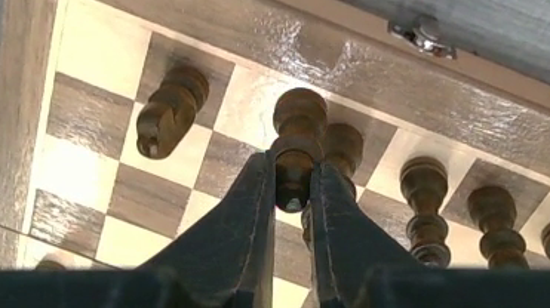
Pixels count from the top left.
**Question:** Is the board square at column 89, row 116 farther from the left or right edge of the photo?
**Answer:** Right

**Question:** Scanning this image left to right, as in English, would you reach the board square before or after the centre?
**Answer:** Before

